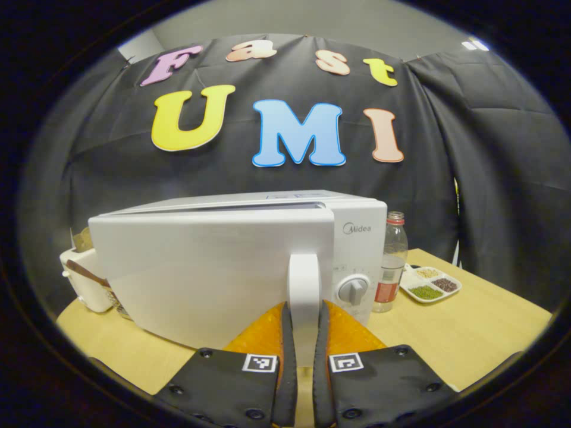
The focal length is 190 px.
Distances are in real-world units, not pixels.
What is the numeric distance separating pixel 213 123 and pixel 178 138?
0.148 meters

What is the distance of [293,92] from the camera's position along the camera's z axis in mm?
660

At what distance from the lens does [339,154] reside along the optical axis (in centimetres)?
70.9

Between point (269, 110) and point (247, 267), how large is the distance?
718mm

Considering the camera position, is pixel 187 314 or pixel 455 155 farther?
pixel 455 155

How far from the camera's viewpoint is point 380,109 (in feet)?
2.376

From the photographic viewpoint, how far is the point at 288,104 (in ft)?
2.171

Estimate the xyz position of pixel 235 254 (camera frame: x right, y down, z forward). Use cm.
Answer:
(-4.2, 3.7, 14.9)

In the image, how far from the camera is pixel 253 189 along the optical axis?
0.675 meters

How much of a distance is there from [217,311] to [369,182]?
74.8 cm

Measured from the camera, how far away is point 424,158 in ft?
2.374

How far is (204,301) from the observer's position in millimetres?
163

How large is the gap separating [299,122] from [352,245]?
65.8cm

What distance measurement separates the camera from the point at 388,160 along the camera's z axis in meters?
0.726

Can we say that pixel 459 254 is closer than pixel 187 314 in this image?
No

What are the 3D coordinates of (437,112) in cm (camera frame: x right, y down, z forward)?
(84.8, -67.9, 67.1)

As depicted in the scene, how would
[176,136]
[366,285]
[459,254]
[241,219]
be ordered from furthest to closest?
[459,254], [176,136], [366,285], [241,219]

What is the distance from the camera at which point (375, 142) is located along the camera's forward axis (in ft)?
2.371

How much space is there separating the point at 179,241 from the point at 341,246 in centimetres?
16.5

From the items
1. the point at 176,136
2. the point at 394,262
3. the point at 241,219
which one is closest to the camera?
the point at 241,219

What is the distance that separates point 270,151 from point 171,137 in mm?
402

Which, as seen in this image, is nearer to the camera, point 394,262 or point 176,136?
point 394,262

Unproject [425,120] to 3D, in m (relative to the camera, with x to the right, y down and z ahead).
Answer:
(0.749, -0.594, 0.710)
